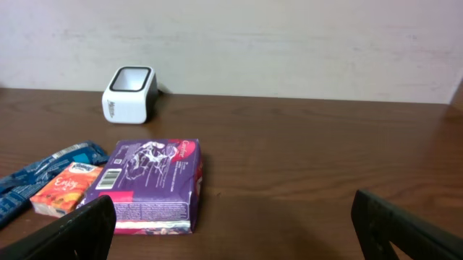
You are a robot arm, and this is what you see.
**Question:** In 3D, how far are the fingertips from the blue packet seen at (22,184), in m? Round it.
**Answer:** Measured at the fingertips, my distance to the blue packet seen at (22,184) is 0.33 m.

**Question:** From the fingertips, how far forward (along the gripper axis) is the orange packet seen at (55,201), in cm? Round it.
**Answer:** Counting only the direction the gripper points, the orange packet seen at (55,201) is ahead of the jaw tips by 14 cm.

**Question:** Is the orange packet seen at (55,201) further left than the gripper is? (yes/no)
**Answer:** yes

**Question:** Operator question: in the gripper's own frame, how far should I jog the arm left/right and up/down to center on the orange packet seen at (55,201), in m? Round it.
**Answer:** The in-plane displacement from the gripper axis to the orange packet seen at (55,201) amounts to 0.20 m left and 0.12 m down.

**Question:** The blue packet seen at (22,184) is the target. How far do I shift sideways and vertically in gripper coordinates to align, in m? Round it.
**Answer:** In the gripper's frame, pointing the fingers straight at the blue packet seen at (22,184) calls for a shift of 0.26 m left and 0.11 m down.

